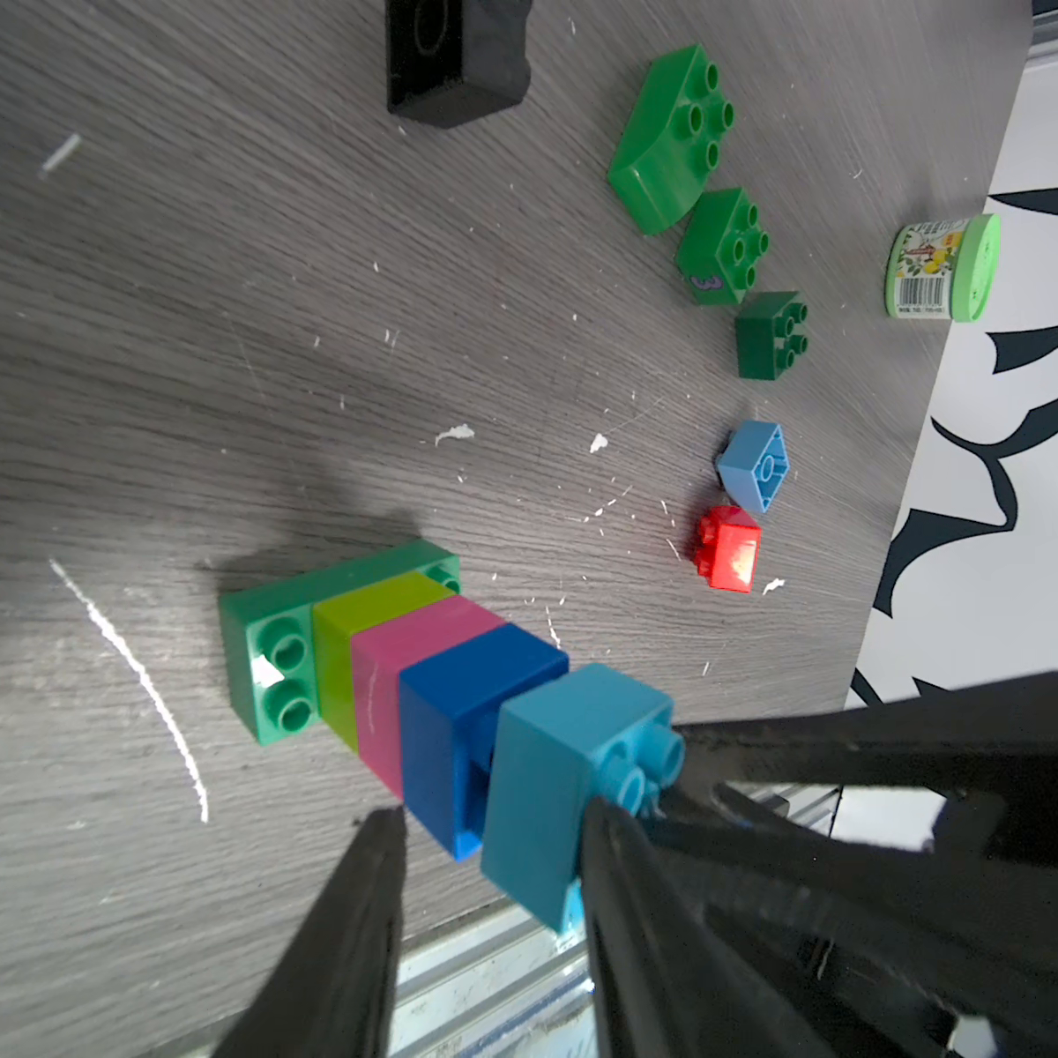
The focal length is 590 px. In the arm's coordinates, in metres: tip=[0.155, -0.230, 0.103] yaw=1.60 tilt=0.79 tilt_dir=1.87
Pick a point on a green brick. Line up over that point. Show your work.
Green brick: at (263, 614)
Spot straight below the gripper: (396, 765)
Offset right in the image: about -0.004 m
Offset up in the image: about 0.015 m
Image right, in the arm's axes = (cos(yaw), sin(yaw)) = (cos(1.60), sin(1.60)) = (-0.029, 1.000)
Image up, in the arm's axes = (-sin(yaw), cos(yaw)) = (-1.000, -0.029)
Move = offset right * image right + offset up * image up = -0.004 * (-0.029, 1.000) + 0.015 * (-1.000, -0.029) = (-0.015, -0.004) m
Goal = tip + move = (0.155, -0.230) + (-0.015, -0.004) = (0.140, -0.234) m
Distance to move = sqrt((-0.015)^2 + (-0.004)^2) = 0.016 m
Lined up before moving (within 0.02 m)? 0.016 < 0.02, so yes
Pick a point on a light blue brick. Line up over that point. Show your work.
Light blue brick: at (756, 457)
Spot straight below the gripper: (396, 765)
Offset right in the image: about 0.244 m
Offset up in the image: about 0.017 m
Image right, in the arm's axes = (cos(yaw), sin(yaw)) = (cos(1.60), sin(1.60)) = (-0.029, 1.000)
Image up, in the arm's axes = (-sin(yaw), cos(yaw)) = (-1.000, -0.029)
Move = offset right * image right + offset up * image up = 0.244 * (-0.029, 1.000) + 0.017 * (-1.000, -0.029) = (-0.024, 0.244) m
Goal = tip + move = (0.155, -0.230) + (-0.024, 0.244) = (0.131, 0.014) m
Distance to move = sqrt((-0.024)^2 + 0.244^2) = 0.245 m
Lined up before moving (within 0.02 m)? 0.245 >= 0.02, so no
